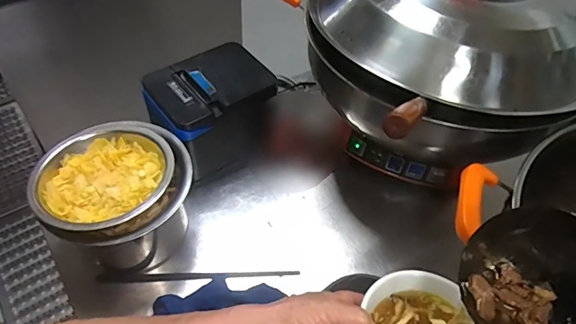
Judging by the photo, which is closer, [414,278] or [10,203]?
[414,278]

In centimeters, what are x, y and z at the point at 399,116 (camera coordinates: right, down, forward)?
(9.7, -3.9, 37.9)

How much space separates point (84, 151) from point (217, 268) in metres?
0.25

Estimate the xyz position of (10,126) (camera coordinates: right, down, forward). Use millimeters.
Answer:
(-1242, -158, 1930)

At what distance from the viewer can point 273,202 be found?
69.9 centimetres

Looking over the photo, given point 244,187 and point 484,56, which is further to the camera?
point 244,187

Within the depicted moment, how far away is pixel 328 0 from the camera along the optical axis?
0.64m

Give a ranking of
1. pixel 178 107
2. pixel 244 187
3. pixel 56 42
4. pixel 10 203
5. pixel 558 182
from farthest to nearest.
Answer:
pixel 10 203, pixel 56 42, pixel 244 187, pixel 178 107, pixel 558 182

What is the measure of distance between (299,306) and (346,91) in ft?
1.33

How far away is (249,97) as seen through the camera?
26.01 inches

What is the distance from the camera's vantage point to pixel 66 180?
1.827 ft

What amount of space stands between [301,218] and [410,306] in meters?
0.28

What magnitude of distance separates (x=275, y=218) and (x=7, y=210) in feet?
4.51

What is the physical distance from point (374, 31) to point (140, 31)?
1.05 meters

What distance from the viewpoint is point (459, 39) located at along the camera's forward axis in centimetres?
55.5

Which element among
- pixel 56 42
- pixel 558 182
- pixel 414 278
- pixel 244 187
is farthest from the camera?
pixel 56 42

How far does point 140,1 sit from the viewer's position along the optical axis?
134.6 cm

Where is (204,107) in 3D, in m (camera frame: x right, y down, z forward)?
(-0.122, -0.079, 0.632)

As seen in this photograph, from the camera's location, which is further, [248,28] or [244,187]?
[248,28]

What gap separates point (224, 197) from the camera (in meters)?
0.70

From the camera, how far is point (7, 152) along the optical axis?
1.82m

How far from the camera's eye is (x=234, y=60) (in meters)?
0.66
